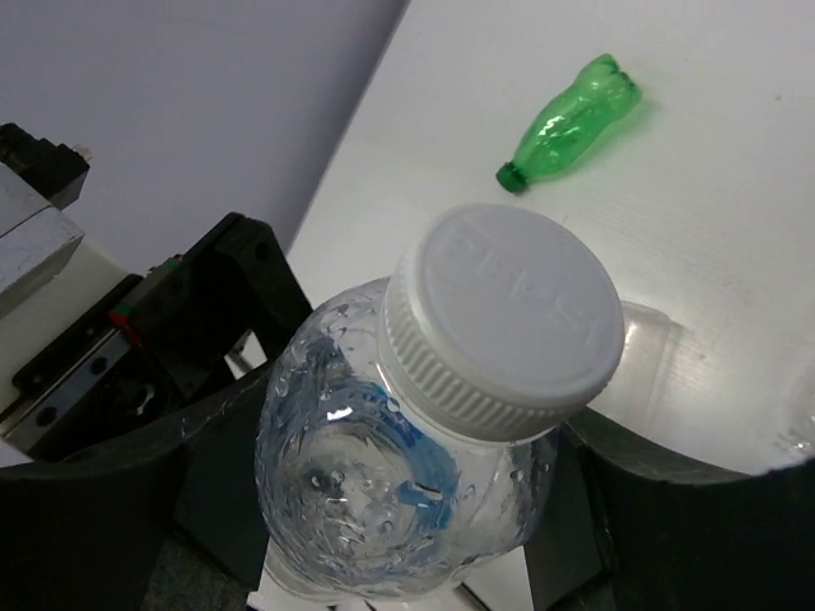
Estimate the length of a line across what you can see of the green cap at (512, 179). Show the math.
Actual size ≈ 3.4 cm
Edge pixels: (502, 166), (521, 191)
Size in pixels = √((521 - 502)² + (191 - 166)²) = 31 px
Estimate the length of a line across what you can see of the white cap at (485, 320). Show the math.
Actual size ≈ 3.6 cm
Edge pixels: (413, 248), (576, 411)
Size in pixels = √((576 - 413)² + (411 - 248)²) = 231 px
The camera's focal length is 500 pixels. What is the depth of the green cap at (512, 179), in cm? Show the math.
Distance = focal length × actual size / size in pixels = 500 × 3.4 / 31 = 54.8 cm
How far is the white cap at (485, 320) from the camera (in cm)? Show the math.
Distance = focal length × actual size / size in pixels = 500 × 3.6 / 231 = 7.8 cm
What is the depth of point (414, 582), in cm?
10.4
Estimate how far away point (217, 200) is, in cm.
69.0
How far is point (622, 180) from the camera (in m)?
0.492
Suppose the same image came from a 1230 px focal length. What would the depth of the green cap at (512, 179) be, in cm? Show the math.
Distance = focal length × actual size / size in pixels = 1230 × 3.4 / 31 = 134.9 cm
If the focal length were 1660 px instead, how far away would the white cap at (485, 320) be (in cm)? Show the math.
Distance = focal length × actual size / size in pixels = 1660 × 3.6 / 231 = 25.9 cm
